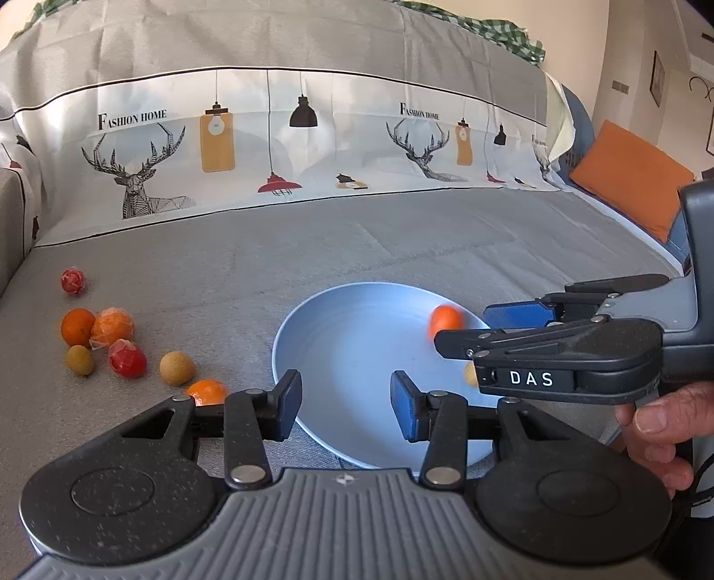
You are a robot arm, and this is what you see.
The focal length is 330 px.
1. In three-dimensional space, how far apart are the grey cover located at column 402, row 250 and the blue plate located at column 339, row 339? Roughly is fine.
about 20 cm
2. distance from camera to the blue plate located at column 339, row 339? Roughly is fine.
about 29 cm
3. how much behind the surface at column 418, row 242 is the surface at column 539, row 179
Roughly is fine.
about 50 cm
4. Please tell me the depth of the grey cover located at column 402, row 250 as seen from the camera. Roughly is fine.
about 44 cm
5. distance from camera to the surface at column 572, row 98? Roughly is fine.
about 98 cm
6. Who's farther from the camera here, the surface at column 444, row 558 or the surface at column 82, row 350?
the surface at column 82, row 350
7. Which one is more in the foreground, the surface at column 553, row 85 or the surface at column 554, row 206?
the surface at column 554, row 206
8. In three-dimensional space, how far apart are the surface at column 444, row 558 and the surface at column 572, row 98? Roughly is fine.
about 160 cm
